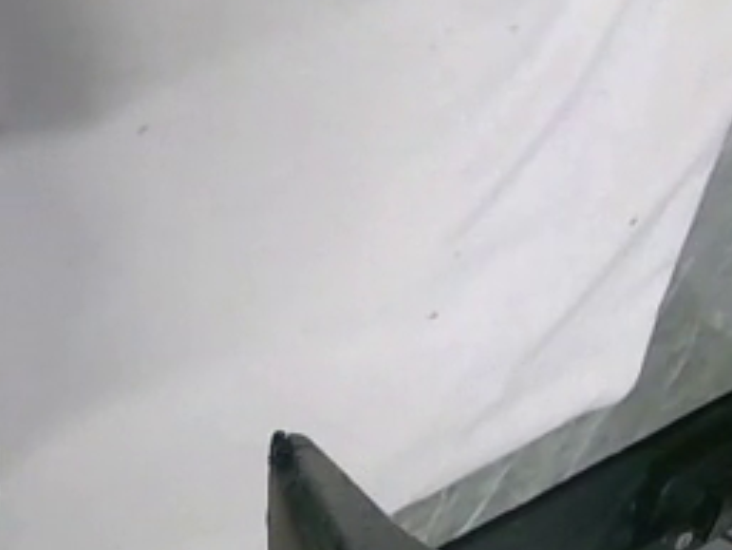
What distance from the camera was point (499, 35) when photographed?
0.252 meters

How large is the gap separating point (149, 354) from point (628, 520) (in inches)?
11.84

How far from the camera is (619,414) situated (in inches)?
16.88

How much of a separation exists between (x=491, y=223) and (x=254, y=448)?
0.262 ft

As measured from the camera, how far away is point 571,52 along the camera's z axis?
0.269 metres

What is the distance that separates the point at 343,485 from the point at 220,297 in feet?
0.396

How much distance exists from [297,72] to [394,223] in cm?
5.1

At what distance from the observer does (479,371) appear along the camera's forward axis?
1.022ft

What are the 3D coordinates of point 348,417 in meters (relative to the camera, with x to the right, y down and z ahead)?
(-0.005, 0.036, 0.286)

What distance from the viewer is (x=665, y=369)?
434 millimetres

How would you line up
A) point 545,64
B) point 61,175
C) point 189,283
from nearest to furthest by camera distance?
point 61,175 → point 189,283 → point 545,64

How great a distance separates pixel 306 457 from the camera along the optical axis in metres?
0.132

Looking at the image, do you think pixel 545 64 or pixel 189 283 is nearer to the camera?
pixel 189 283

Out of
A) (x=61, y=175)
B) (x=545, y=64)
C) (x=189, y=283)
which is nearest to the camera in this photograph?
(x=61, y=175)

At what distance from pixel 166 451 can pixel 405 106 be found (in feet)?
0.306

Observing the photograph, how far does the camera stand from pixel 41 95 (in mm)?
191

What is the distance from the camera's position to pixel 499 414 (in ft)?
1.089

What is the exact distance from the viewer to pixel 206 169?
0.722 ft

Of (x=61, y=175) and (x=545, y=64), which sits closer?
(x=61, y=175)

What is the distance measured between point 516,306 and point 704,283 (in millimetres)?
137

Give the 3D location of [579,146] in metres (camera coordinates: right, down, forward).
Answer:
(0.052, -0.032, 0.291)

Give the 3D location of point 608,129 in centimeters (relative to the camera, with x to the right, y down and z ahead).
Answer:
(5.9, -3.6, 29.4)
